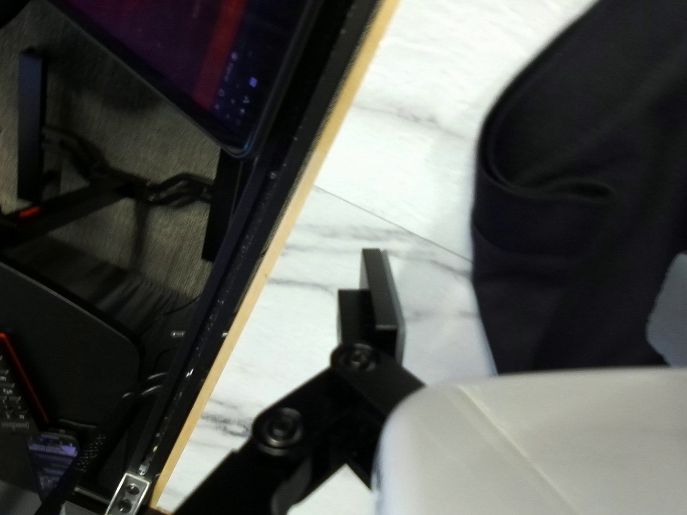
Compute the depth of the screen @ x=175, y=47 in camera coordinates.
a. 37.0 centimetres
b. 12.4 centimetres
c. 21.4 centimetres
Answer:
c. 21.4 centimetres
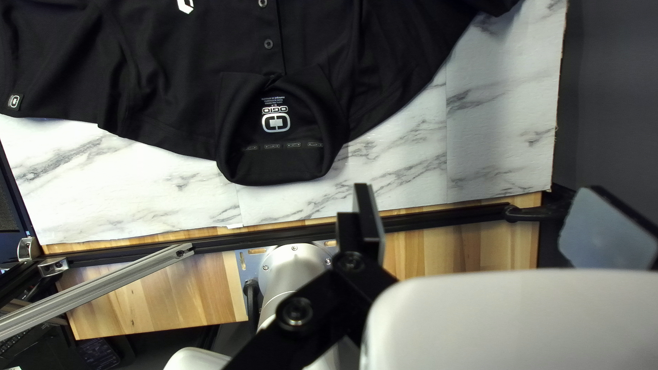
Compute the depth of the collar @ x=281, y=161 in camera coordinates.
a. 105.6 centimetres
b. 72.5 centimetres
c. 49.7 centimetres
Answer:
c. 49.7 centimetres
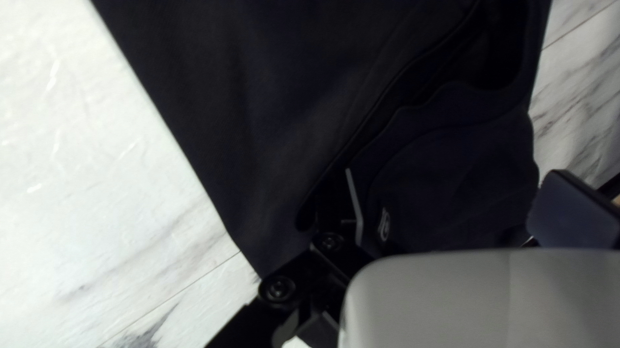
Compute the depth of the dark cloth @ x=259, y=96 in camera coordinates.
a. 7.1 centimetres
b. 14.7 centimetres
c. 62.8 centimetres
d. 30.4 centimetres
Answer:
b. 14.7 centimetres
